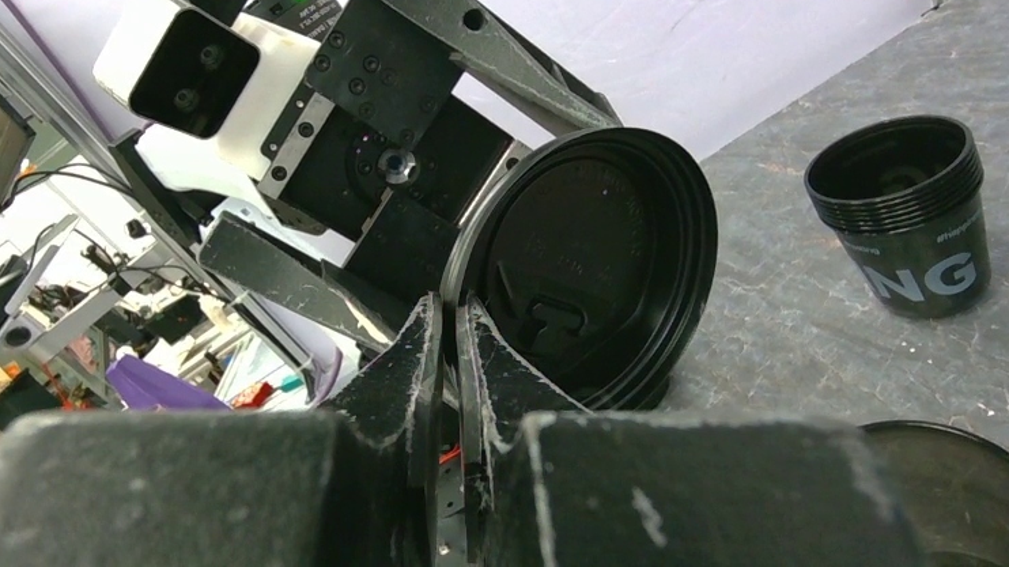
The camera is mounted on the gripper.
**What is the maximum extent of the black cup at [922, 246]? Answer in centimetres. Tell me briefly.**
The estimated length of the black cup at [922, 246] is 13.4 cm.

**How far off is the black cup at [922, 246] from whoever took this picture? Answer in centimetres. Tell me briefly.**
In this image, the depth of the black cup at [922, 246] is roughly 35.2 cm.

